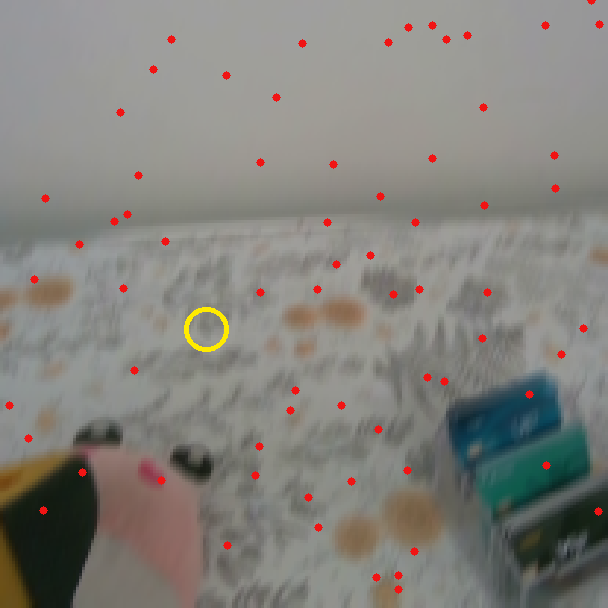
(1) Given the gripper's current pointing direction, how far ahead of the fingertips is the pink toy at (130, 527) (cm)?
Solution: About 11.6 cm
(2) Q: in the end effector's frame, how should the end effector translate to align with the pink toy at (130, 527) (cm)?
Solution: 10.8 cm left and 15.3 cm down
